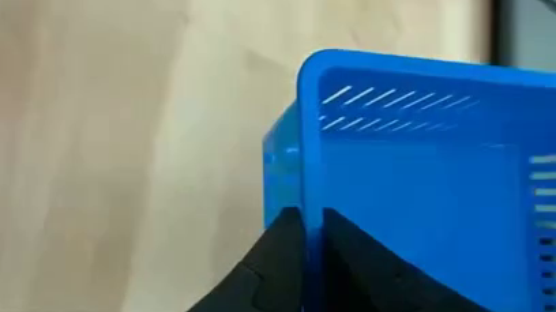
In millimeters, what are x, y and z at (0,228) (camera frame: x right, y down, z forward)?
(-132, 34, 205)

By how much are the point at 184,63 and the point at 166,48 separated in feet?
0.04

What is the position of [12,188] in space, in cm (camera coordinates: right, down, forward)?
(-12.9, 1.6, 20.9)

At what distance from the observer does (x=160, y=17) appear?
262 mm

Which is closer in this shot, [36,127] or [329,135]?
[329,135]

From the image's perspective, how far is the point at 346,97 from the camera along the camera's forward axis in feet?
0.39

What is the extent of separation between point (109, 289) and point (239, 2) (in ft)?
0.64

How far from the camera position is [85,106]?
0.23 metres

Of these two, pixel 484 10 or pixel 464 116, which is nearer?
pixel 464 116

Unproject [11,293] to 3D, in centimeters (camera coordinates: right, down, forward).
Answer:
(-12.6, 6.5, 20.4)

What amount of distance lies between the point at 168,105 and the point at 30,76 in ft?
0.24

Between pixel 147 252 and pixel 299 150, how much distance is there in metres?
0.17

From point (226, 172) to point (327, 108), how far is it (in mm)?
153

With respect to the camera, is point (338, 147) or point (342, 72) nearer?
point (342, 72)

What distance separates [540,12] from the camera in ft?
7.66

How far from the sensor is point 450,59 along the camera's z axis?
41.5 centimetres

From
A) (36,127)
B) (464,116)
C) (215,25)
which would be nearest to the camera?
(464,116)

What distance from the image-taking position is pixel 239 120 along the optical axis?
28.2cm

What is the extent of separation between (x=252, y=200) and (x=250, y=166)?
2.2 cm

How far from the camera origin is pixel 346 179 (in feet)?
0.53

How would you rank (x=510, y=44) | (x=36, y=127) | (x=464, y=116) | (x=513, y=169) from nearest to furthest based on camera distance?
(x=464, y=116) < (x=513, y=169) < (x=36, y=127) < (x=510, y=44)

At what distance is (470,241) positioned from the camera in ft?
0.59

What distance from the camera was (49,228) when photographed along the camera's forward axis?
21.6 cm
